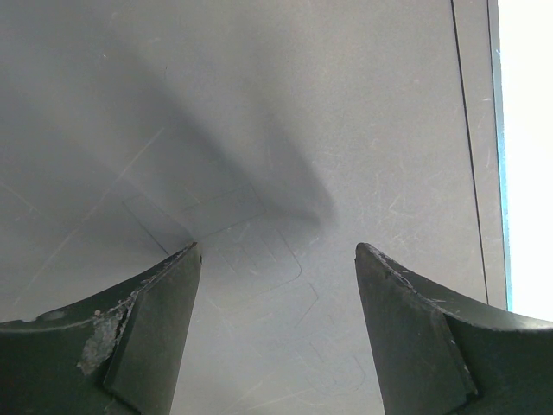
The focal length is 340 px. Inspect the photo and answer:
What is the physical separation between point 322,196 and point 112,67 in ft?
0.329

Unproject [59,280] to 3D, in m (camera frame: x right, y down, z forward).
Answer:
(-0.095, 0.030, 0.144)

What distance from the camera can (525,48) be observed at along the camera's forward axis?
153mm

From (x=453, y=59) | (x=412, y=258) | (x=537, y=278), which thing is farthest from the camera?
(x=537, y=278)

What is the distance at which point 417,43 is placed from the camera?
13.8cm

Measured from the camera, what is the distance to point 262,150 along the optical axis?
142 millimetres

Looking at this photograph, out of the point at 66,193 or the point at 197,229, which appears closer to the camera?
the point at 66,193

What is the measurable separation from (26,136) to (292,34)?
0.329 ft

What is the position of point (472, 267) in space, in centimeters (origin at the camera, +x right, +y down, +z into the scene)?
(12.5, 3.7, 21.7)

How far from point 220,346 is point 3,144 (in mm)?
140

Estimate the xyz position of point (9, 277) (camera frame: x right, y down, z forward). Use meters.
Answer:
(-0.111, 0.027, 0.137)

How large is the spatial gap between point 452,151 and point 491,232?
0.233ft

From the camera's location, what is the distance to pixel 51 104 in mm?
113

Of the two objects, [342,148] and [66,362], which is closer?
[66,362]

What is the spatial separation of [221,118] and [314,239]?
77 millimetres

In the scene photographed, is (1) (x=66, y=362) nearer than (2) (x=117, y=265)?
Yes

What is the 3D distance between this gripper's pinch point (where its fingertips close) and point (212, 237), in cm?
3.0

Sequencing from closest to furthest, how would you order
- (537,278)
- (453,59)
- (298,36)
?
(298,36) < (453,59) < (537,278)

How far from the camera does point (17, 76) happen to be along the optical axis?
0.349 feet

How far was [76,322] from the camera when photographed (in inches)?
2.69

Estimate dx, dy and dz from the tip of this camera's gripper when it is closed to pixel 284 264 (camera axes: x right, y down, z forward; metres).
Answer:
(0.005, 0.011, 0.026)

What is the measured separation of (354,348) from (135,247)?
0.525 ft

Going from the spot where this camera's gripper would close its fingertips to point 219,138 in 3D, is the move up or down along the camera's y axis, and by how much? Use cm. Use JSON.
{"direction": "up", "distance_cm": 4.6}

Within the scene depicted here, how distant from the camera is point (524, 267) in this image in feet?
0.774

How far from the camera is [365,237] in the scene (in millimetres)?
181

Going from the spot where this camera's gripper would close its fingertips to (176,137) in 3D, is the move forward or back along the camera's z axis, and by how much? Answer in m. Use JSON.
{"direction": "back", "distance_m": 0.020}

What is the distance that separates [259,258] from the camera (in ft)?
0.555
